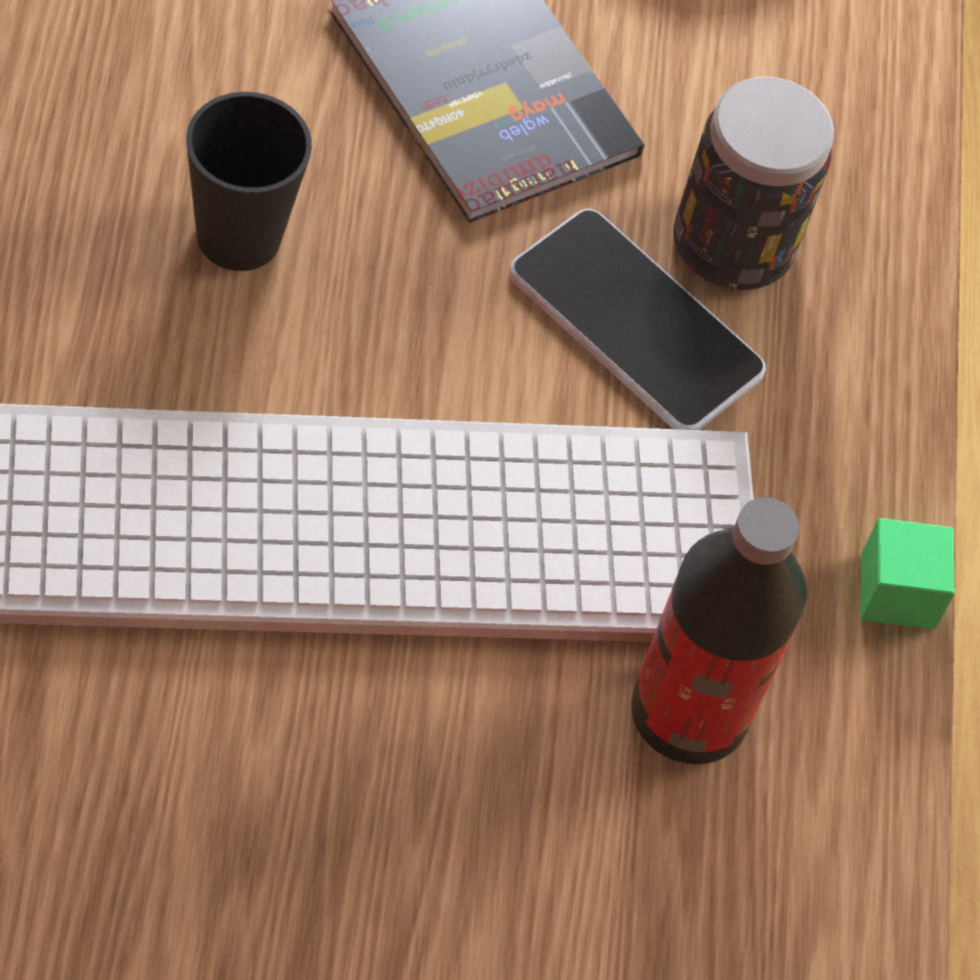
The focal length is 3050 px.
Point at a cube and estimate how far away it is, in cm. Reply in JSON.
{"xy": [906, 573], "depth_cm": 164.4}
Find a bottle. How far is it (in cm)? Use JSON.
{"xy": [721, 636], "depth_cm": 149.8}
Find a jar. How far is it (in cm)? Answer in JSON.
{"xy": [754, 183], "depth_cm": 169.3}
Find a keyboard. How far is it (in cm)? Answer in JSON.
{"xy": [353, 521], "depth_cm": 164.3}
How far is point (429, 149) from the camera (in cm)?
179.2
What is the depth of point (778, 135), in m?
1.692
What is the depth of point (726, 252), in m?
1.743
